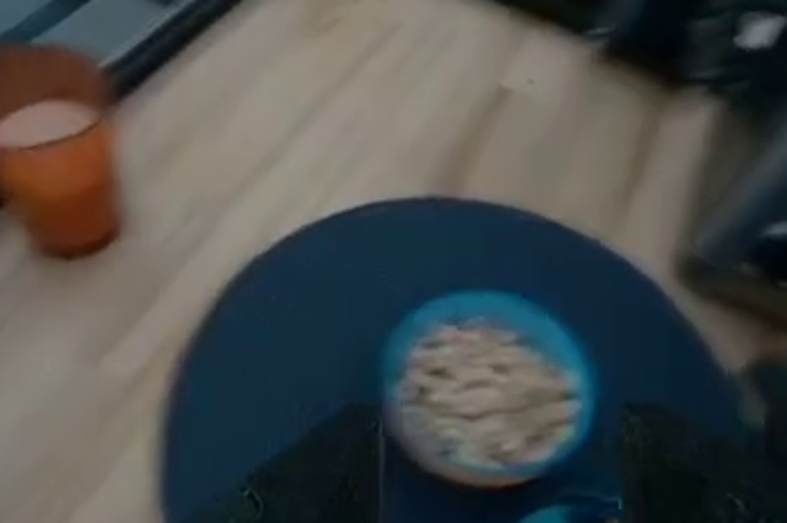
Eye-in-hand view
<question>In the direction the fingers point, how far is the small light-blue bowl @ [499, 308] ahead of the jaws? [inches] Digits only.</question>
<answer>13.2</answer>
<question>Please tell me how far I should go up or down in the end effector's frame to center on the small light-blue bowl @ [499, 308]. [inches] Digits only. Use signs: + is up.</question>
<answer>-4.0</answer>
